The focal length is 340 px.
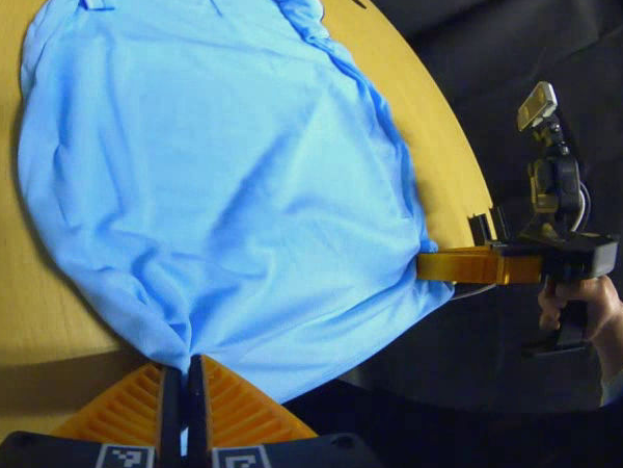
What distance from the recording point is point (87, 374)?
11.1cm

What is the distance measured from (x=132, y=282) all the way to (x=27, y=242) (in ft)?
0.171

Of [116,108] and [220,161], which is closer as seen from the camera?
[116,108]

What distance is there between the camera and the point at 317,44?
0.318 m

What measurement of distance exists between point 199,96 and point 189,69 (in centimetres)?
2.7

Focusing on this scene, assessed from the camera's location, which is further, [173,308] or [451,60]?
[451,60]

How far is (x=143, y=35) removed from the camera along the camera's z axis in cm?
17.1

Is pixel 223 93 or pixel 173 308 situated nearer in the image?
pixel 173 308

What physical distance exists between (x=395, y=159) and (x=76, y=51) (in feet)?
0.982

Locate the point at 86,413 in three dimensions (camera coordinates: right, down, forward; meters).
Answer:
(-0.063, 0.068, 0.074)

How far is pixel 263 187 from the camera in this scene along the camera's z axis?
199 mm

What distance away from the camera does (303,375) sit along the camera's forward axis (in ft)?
0.608

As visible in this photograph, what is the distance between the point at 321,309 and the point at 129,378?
0.401 feet

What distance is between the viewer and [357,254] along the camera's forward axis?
24.2cm

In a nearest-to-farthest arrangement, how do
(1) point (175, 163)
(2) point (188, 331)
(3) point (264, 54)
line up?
(2) point (188, 331), (1) point (175, 163), (3) point (264, 54)

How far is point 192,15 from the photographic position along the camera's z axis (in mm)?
215

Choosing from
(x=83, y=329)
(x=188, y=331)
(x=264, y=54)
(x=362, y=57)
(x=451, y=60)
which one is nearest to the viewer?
(x=83, y=329)

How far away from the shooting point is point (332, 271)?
21.9cm

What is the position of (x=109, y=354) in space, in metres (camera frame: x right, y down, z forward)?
(-0.084, 0.064, 0.121)

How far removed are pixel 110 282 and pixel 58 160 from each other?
0.070m

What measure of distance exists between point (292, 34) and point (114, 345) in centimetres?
35.9

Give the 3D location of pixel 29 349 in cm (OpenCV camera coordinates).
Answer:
(-11.0, 6.0, 9.5)

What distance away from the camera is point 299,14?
31.4cm
